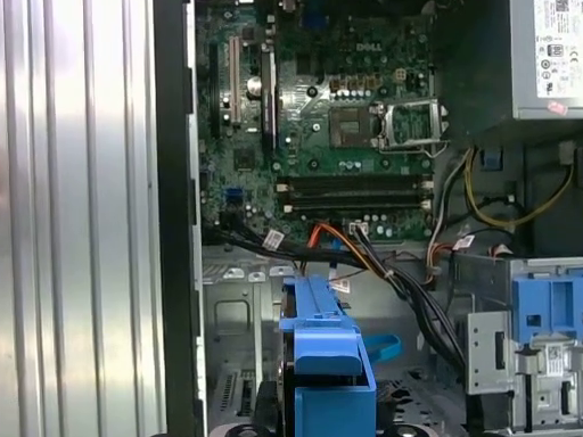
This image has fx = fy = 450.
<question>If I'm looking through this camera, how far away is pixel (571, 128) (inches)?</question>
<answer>About 14.5 inches.</answer>
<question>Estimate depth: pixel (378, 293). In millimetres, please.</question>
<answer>Around 489 millimetres.</answer>
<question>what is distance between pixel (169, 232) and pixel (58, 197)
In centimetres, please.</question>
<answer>The distance is about 23.4 centimetres.</answer>
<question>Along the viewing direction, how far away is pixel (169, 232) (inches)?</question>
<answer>That's 11.9 inches.</answer>
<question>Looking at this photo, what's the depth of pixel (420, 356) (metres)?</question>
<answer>0.489 metres.</answer>
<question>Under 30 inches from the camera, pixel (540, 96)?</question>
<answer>Yes.</answer>
